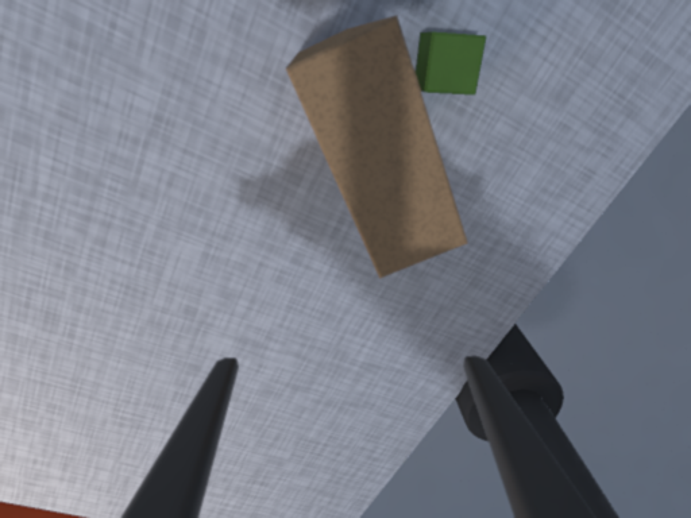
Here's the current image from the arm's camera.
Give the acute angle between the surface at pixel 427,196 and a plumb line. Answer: about 90 deg
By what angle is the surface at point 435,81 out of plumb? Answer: about 88 deg
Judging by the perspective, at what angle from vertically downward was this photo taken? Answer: about 28 deg
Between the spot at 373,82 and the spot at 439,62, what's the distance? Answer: about 0.13 m
